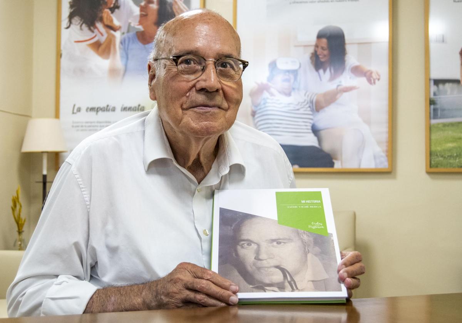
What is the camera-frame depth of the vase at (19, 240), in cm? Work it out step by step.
Edge pixels: (18, 231), (19, 250)
Physical size parallel to the image plane ≈ 14.4 cm
Apparent size = √((19 − 18)² + (250 − 231)²) = 19 px
Focal length ≈ 430 px
Depth = focal length × physical size ÷ apparent size = 430 × 14.4 ÷ 19 = 325.9 cm
